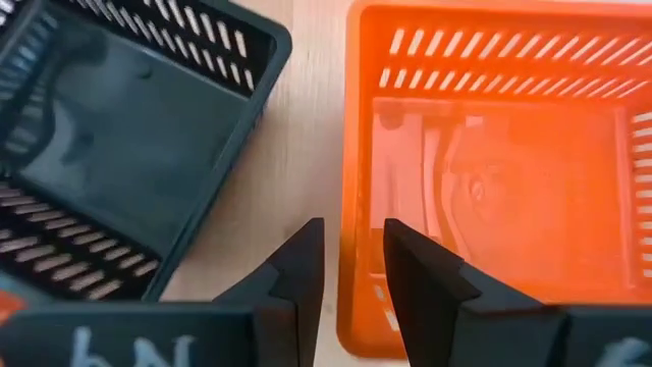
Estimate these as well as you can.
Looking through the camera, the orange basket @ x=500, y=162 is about 16 centimeters away.
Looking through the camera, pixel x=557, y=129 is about 16 centimeters away.
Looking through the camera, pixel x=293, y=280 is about 7 centimeters away.
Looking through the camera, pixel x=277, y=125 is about 17 centimeters away.
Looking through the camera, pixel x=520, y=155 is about 16 centimeters away.
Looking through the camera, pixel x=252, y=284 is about 7 centimeters away.
